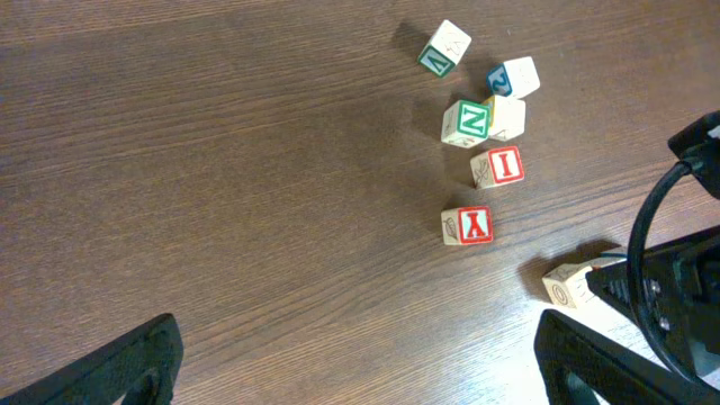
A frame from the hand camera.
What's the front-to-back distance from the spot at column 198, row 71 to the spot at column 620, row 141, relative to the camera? approximately 8.7 cm
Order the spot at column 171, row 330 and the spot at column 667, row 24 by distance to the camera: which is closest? the spot at column 171, row 330
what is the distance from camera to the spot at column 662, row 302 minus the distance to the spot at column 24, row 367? approximately -5.0 cm
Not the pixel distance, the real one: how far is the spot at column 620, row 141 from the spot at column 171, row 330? approximately 44.9 cm
